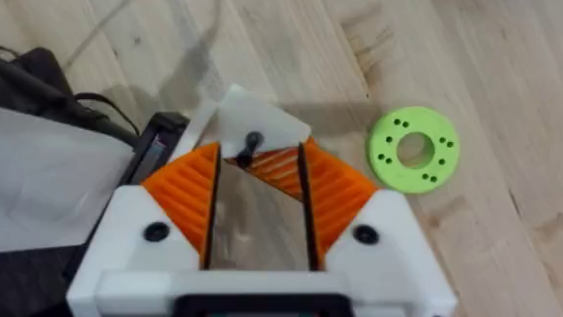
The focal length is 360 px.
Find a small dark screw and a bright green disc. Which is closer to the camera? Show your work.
Small dark screw: at (158, 229), depth: about 12.3 cm
Bright green disc: at (414, 179), depth: about 35.8 cm
Compare the depths: 12.3 < 35.8
Closer: small dark screw
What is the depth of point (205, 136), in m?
0.19
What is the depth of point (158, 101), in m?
0.38
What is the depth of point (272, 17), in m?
0.37
